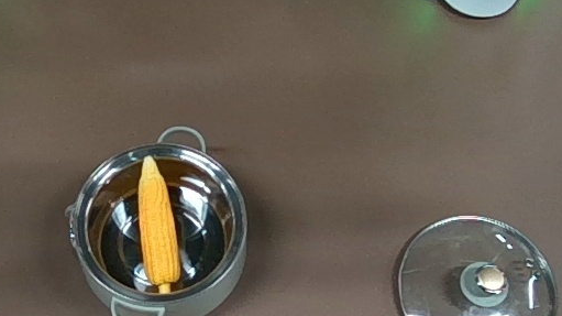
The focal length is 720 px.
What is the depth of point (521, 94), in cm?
120.7
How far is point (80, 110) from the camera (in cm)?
121.7
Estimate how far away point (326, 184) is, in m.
1.157
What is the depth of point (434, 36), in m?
1.252
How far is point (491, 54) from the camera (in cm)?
123.3
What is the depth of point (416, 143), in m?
1.177
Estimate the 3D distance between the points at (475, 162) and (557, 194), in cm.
13.4
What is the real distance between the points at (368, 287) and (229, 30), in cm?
50.0
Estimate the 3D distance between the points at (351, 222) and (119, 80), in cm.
45.5
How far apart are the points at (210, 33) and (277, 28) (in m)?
0.118
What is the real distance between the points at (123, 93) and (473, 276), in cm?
62.7
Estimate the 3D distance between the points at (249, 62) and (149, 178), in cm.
34.5
